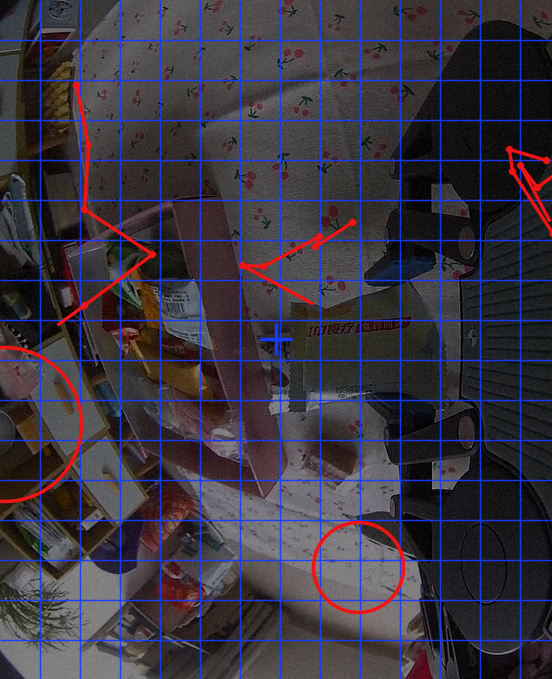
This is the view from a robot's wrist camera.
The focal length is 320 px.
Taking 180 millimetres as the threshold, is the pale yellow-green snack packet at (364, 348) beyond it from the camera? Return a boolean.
false
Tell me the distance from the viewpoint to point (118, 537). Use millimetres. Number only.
1079
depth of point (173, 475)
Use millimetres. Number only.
1386
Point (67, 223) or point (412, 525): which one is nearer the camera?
point (412, 525)
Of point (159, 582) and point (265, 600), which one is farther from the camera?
point (265, 600)
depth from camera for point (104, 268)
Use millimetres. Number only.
323
